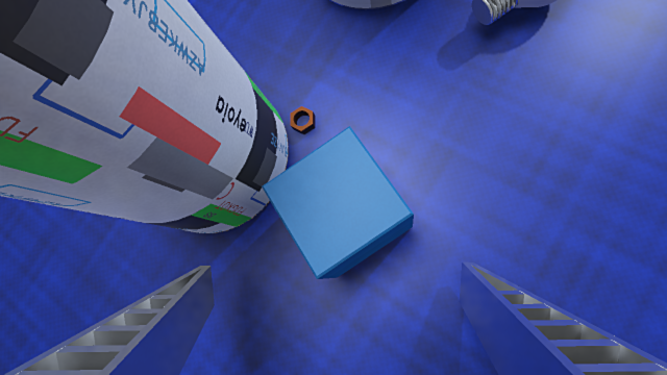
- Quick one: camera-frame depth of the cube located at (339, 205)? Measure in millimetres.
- 113 millimetres, roughly.
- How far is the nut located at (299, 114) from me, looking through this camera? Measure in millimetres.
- I'd estimate 157 millimetres.
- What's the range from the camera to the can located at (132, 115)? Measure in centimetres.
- 7.3 centimetres.
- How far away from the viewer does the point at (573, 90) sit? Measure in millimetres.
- It's 140 millimetres away.
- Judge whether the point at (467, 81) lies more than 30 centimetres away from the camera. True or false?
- false
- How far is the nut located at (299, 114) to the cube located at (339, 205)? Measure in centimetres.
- Approximately 6.0 centimetres.
